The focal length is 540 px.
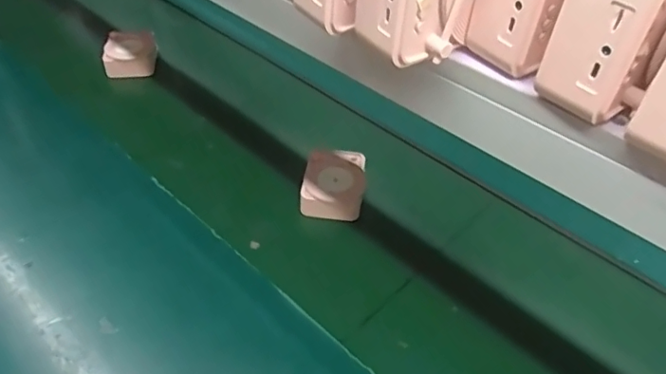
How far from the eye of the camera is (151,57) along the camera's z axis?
3.787ft

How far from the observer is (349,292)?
0.79 meters

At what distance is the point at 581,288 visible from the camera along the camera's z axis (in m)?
0.91

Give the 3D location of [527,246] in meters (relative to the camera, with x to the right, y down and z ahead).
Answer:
(0.340, 0.104, 0.939)

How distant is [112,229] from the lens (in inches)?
33.59

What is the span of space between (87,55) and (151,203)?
0.50 meters

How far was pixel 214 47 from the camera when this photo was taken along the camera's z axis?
1.42 metres

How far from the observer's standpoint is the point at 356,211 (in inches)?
34.38

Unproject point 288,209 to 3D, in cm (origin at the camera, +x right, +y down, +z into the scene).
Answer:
(-7.3, 3.7, 88.2)

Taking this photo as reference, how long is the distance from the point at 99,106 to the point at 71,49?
156 millimetres

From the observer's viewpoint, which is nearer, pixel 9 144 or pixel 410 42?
pixel 410 42

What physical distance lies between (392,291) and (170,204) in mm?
389

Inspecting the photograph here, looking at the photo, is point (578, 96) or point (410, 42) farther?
point (410, 42)

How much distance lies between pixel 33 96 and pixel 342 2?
3.343ft

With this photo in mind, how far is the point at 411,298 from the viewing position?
782 mm

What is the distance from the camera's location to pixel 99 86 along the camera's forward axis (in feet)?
3.85

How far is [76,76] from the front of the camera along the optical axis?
117.0 cm

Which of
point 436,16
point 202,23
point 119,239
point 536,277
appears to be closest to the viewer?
point 436,16

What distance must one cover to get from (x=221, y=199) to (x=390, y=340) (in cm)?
37.0

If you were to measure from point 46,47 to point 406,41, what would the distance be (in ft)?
3.74

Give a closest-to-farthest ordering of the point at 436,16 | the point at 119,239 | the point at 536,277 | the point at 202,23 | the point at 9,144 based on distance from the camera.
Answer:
1. the point at 436,16
2. the point at 119,239
3. the point at 536,277
4. the point at 9,144
5. the point at 202,23

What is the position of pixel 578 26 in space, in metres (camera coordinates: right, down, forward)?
(0.130, -0.085, 0.285)
